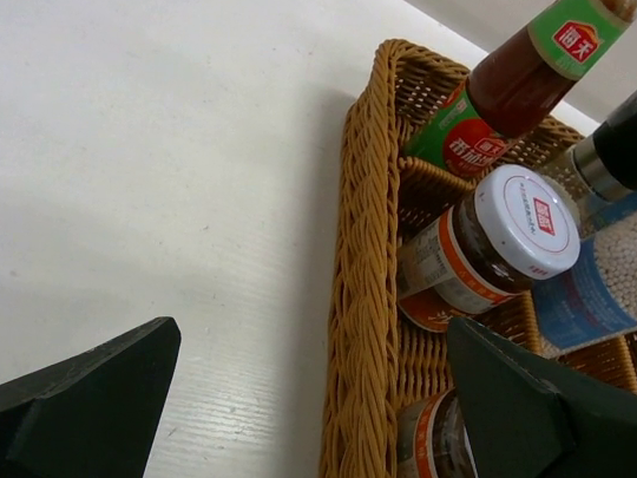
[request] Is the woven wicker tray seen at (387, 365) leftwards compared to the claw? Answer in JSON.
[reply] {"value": false}
